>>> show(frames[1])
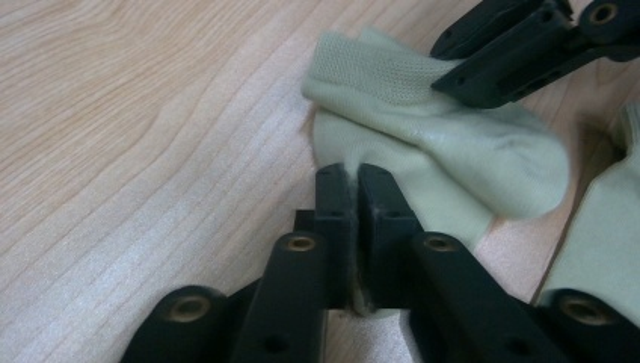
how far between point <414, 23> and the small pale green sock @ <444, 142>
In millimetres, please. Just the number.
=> 83
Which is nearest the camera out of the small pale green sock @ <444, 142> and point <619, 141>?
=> small pale green sock @ <444, 142>
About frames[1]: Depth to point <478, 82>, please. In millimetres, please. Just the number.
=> 90
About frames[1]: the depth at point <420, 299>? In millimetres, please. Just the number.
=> 65
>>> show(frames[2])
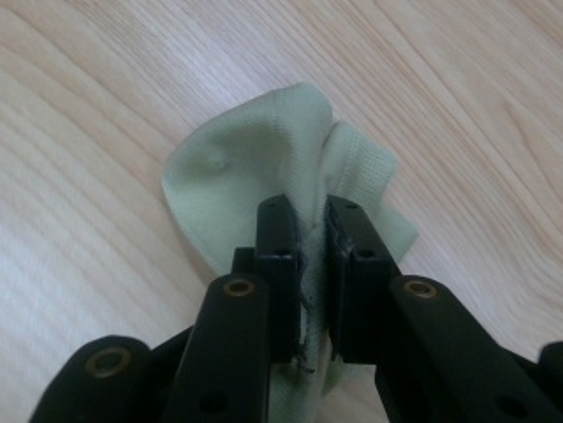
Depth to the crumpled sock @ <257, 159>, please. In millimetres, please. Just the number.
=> 98
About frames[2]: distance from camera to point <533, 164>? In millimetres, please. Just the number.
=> 145
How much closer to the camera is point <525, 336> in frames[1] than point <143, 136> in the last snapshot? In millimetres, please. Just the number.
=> 73
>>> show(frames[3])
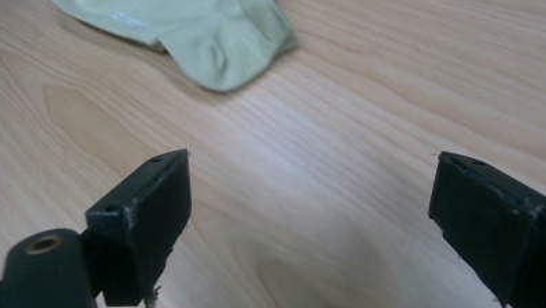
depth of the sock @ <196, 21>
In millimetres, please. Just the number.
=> 197
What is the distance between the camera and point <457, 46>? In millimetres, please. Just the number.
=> 176
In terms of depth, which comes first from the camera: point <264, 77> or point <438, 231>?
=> point <438, 231>
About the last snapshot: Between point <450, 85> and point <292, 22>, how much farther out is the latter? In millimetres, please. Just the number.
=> 37
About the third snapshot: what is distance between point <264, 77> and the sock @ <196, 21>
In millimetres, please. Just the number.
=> 64
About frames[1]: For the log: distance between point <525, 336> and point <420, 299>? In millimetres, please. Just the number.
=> 21
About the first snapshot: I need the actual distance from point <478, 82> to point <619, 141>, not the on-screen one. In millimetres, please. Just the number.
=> 90
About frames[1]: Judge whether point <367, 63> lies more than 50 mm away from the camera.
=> yep
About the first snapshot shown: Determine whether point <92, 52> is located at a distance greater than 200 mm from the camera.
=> nope
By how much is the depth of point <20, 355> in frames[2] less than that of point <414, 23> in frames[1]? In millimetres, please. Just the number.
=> 47
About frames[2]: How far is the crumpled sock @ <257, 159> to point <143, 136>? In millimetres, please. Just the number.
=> 45
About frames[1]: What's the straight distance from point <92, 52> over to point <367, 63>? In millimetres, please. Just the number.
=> 108
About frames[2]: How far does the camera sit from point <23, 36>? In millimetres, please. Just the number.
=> 118
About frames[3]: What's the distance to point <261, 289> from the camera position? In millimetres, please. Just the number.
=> 119
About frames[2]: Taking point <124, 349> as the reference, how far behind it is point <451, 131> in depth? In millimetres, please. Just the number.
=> 82
